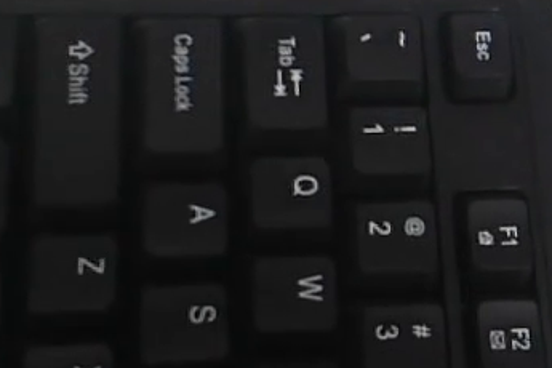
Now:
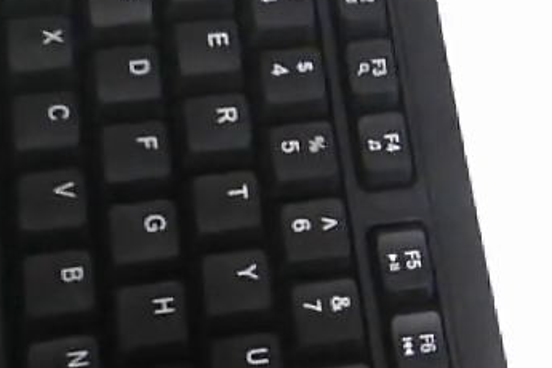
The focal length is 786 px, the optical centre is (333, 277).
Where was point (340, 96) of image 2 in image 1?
out of view
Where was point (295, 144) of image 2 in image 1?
out of view
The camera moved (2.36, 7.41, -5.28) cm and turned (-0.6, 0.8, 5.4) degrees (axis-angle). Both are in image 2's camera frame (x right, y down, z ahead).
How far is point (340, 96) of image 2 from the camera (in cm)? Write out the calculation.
Match in image 1: out of view, so can't triangulate
Estimated depth ≈ 18.8 cm
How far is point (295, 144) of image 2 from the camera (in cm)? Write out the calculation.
Match in image 1: out of view, so can't triangulate
Estimated depth ≈ 18.2 cm
